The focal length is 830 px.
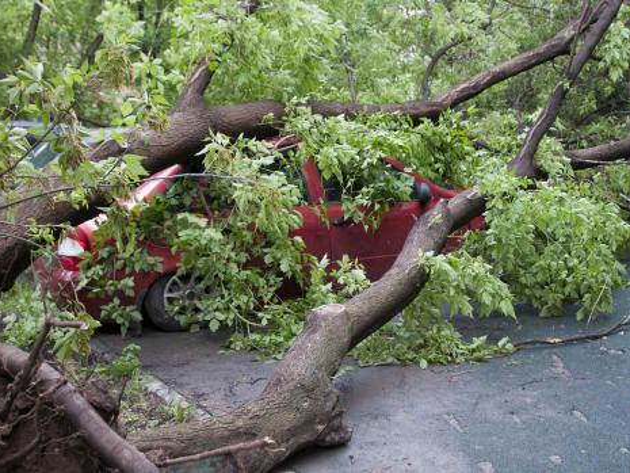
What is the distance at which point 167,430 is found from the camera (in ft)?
14.3

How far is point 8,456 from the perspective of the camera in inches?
133

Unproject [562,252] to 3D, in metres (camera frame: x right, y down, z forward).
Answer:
(2.43, 0.16, 8.07)

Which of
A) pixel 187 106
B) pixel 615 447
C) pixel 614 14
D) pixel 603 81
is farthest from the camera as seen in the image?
pixel 603 81

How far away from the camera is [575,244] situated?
7.97 m

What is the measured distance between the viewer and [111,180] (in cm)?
416

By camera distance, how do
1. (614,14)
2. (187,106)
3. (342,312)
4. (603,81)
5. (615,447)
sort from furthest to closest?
1. (603,81)
2. (614,14)
3. (187,106)
4. (342,312)
5. (615,447)

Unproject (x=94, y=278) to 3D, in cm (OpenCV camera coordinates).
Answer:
(-186, 35, 699)

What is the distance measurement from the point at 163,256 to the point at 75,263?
75 cm

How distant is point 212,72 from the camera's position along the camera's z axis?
7.76m

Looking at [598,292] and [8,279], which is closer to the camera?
[8,279]

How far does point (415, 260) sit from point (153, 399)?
2.27 metres

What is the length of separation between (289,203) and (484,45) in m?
7.25

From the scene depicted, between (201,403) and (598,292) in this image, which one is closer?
(201,403)

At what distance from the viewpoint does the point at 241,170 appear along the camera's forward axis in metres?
6.05

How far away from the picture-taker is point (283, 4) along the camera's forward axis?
7821 millimetres

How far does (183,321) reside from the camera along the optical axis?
7.24m

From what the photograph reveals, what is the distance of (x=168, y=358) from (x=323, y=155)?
213 cm

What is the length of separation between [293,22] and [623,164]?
5.53 meters

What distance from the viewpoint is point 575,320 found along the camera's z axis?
26.3 feet

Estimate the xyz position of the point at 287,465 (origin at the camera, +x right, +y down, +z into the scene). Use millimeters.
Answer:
(-154, 1306, 4725)

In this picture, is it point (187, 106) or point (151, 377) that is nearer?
point (151, 377)

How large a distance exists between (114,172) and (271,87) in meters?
4.22
